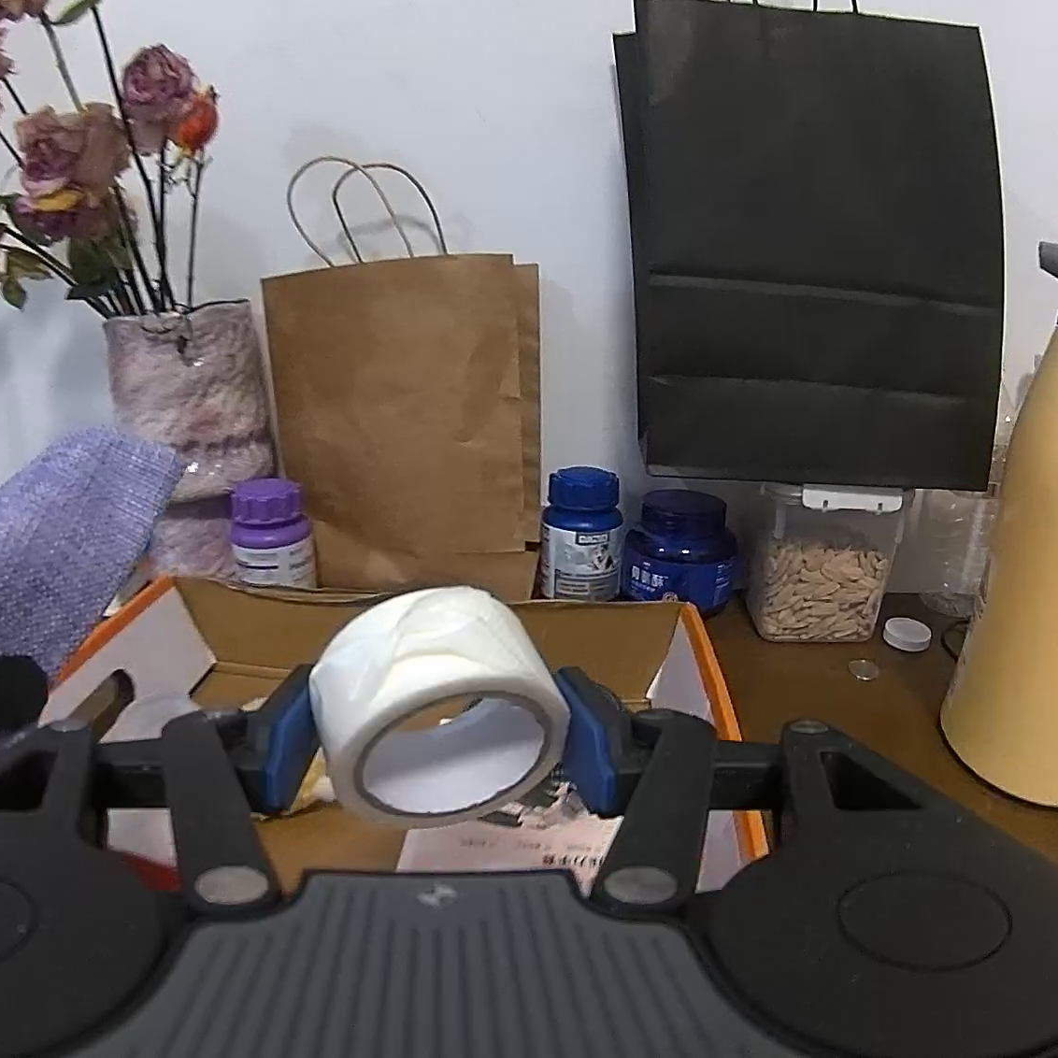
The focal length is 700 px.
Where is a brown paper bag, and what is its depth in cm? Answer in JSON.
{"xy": [408, 364], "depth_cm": 48.3}
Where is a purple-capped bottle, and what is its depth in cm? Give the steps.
Location: (268, 523)
Edge pixels: (230, 538), (311, 531)
Apparent size = sqrt((311 - 230)^2 + (538 - 531)^2) = 81 px
Actual size ≈ 6.1 cm
Distance = focal length * actual size / apparent size = 700 * 6.1 / 81 = 52.7 cm
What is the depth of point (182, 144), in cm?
31.9
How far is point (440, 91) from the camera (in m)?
0.476
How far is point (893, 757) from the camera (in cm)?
32.0
